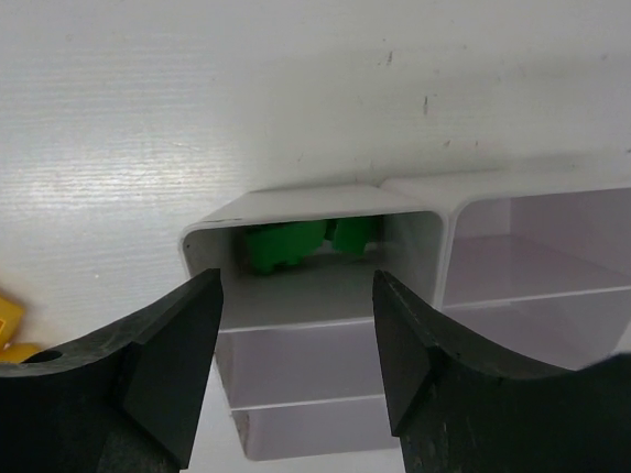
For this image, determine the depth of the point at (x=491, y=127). I'd say 0.282 metres.
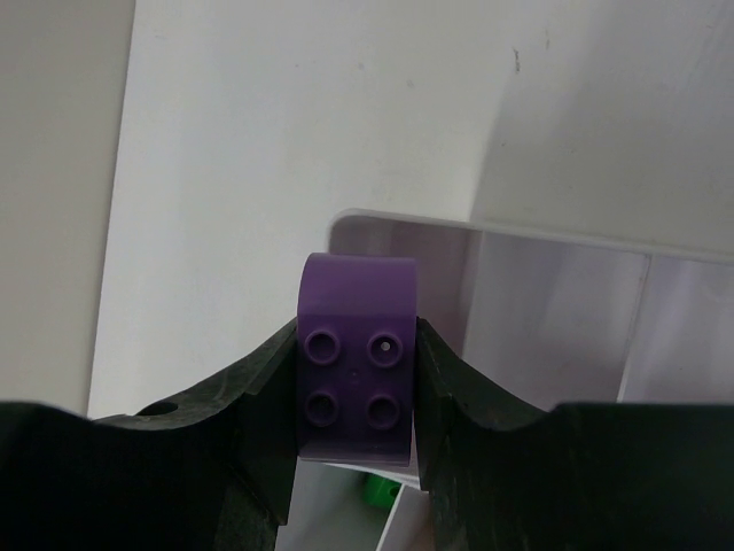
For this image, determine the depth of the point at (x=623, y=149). I'd say 0.222 metres.
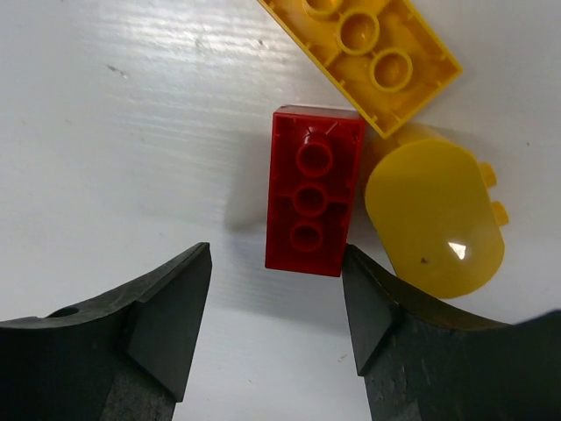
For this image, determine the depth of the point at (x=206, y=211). I'd say 0.159 metres.
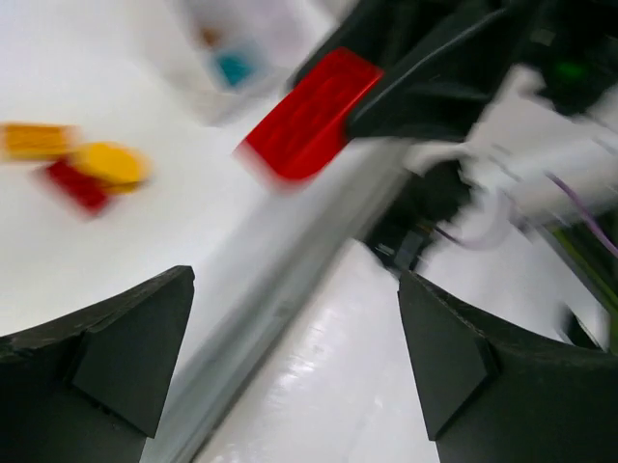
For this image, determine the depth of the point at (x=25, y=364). I'd say 0.062 metres.
